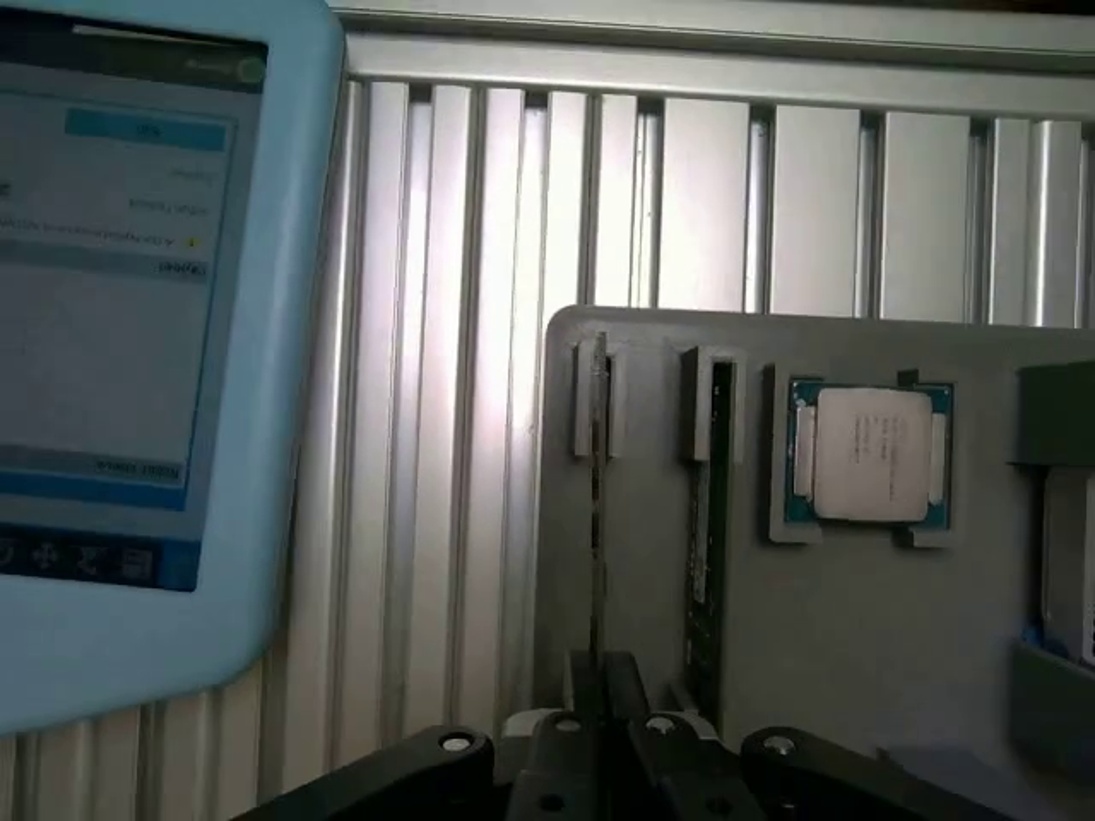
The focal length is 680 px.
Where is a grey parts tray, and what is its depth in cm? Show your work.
Position in the image: (868, 637)
Opposite edges: (541, 518), (1034, 549)
Size in pixels = √((1034 - 541)² + (549 - 518)²) = 494 px
Real size ≈ 16.7 cm
Depth = focal length × real size / size in pixels = 680 × 16.7 / 494 = 23.0 cm
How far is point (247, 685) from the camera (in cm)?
22.8
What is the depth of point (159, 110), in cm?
20.0
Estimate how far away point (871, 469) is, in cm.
21.2
